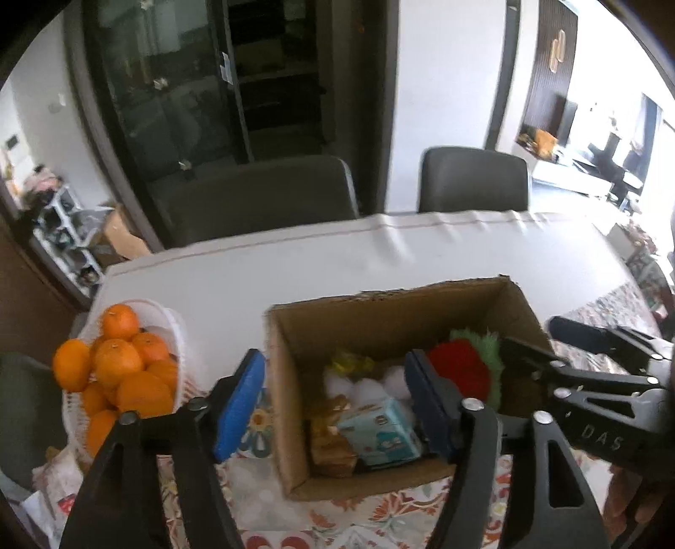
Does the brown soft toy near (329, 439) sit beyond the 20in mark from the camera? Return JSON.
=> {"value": false}
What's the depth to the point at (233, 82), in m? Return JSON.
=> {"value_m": 0.856}
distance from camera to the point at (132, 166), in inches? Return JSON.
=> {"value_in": 40.2}
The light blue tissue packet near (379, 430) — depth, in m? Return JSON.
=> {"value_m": 0.198}
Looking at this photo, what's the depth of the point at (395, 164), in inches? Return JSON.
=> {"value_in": 49.5}
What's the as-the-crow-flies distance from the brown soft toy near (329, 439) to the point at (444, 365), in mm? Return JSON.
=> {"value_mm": 129}
